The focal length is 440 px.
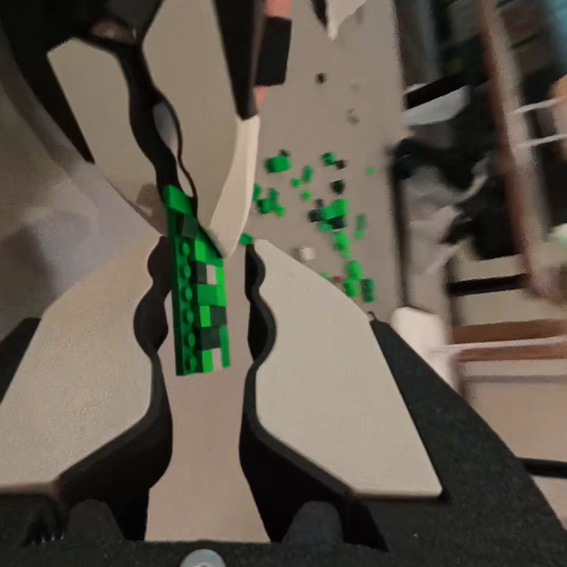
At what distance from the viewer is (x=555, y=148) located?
103.67 inches

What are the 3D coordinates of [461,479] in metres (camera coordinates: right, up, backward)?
(0.024, -0.028, -0.070)

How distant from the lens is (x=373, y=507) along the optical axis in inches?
2.54

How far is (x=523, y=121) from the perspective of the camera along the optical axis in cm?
201.2

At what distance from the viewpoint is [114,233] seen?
210 millimetres

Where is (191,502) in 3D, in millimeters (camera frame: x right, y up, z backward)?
(-52, -116, -229)

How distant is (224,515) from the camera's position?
0.819 feet

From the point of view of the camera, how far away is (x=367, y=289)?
1.504ft

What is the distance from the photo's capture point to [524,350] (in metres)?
2.400

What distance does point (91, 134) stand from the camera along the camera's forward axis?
148 millimetres

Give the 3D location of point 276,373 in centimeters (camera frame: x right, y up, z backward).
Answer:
(-0.3, -1.7, -8.2)

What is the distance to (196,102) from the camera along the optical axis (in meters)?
0.136
